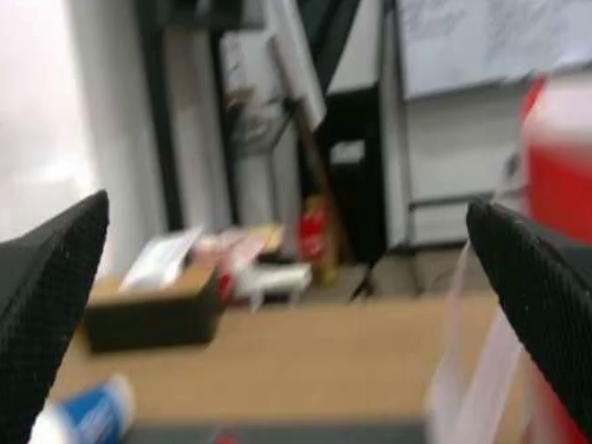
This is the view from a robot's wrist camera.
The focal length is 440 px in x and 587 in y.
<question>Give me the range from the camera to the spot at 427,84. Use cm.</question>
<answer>245 centimetres from the camera.</answer>
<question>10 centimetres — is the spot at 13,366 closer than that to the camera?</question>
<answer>Yep.</answer>
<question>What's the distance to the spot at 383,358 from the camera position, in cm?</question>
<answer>65 centimetres from the camera.</answer>
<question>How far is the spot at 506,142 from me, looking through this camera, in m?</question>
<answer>2.63 metres.</answer>
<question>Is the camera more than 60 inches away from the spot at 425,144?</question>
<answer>Yep.</answer>
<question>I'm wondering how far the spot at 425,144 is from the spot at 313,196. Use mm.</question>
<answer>Somewhere around 714 millimetres.</answer>
